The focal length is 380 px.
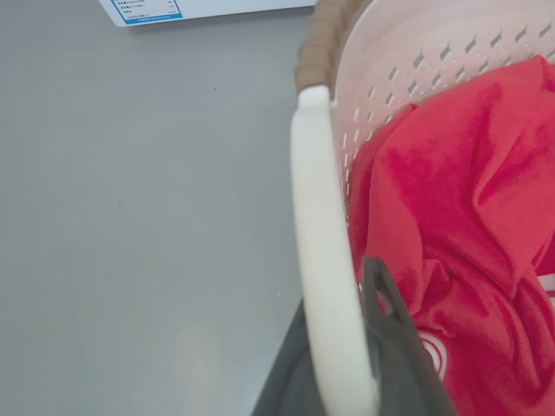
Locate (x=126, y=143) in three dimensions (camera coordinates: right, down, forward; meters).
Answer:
(-0.099, -0.043, 0.272)

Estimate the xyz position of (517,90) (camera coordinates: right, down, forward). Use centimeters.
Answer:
(10.2, -5.2, 14.3)

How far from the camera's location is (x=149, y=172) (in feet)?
0.871

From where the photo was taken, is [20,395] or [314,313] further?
[20,395]

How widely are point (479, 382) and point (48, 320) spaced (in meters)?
0.247

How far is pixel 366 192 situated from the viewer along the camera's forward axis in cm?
15.7

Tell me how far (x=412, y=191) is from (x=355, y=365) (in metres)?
0.109

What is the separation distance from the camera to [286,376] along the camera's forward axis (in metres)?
0.064

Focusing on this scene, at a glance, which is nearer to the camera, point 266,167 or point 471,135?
point 471,135

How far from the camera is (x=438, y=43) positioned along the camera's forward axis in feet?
0.460

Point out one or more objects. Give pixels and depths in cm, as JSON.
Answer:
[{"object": "handle", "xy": [317, 201], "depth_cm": 7.4}]

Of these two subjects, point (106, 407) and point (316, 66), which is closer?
point (316, 66)

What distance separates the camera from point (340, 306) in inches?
2.61

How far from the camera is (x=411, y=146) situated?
15.4 cm

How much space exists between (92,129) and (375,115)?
0.672ft

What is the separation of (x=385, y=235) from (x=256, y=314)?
0.116 m

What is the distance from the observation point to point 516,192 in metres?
0.139

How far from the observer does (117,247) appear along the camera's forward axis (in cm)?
25.6
